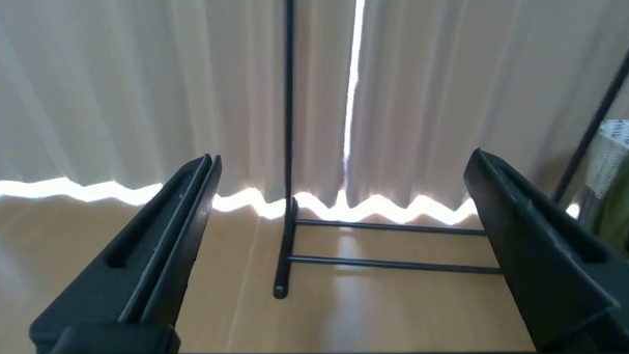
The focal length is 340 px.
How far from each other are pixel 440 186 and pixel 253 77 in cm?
73.1

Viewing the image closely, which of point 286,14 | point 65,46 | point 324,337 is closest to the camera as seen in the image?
point 286,14

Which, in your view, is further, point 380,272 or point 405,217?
point 405,217

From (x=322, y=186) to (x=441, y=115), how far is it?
0.454 metres

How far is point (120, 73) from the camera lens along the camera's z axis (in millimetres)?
1014

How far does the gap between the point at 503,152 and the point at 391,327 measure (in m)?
0.670

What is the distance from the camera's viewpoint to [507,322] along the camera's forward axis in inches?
35.08

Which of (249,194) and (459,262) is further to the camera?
(249,194)

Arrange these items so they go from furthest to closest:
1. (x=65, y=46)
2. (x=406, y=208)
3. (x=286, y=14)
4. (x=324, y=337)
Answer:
(x=406, y=208) → (x=65, y=46) → (x=324, y=337) → (x=286, y=14)

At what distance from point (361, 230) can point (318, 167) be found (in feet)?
0.854

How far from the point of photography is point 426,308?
921mm

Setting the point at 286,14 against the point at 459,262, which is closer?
the point at 286,14

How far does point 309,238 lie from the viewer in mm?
1122

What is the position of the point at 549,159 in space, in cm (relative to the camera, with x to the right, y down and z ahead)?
(78.7, -5.9, 111.7)

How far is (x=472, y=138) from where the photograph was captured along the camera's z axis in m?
1.070

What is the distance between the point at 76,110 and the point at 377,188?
103.6 cm

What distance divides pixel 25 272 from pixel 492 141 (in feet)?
4.870

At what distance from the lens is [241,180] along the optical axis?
1.240 m

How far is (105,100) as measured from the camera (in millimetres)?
1068

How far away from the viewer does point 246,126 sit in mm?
1115

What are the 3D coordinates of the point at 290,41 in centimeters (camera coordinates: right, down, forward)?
(-5.1, -30.1, 75.1)

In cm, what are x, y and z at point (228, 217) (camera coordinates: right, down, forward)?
(-29.9, 14.1, 119.5)

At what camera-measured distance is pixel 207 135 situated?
111.7 centimetres
